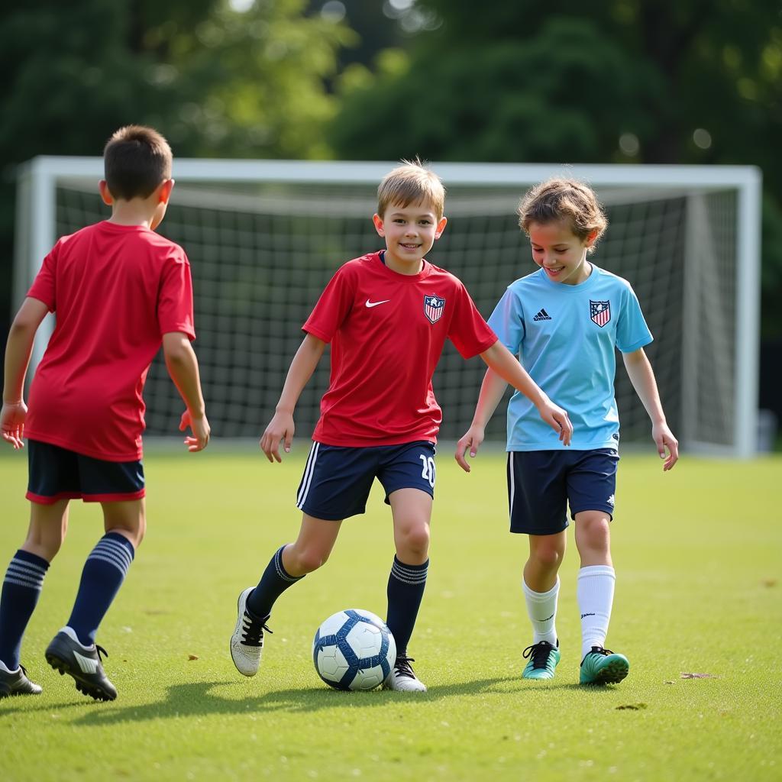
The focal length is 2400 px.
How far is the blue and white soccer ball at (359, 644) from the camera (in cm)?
820.3
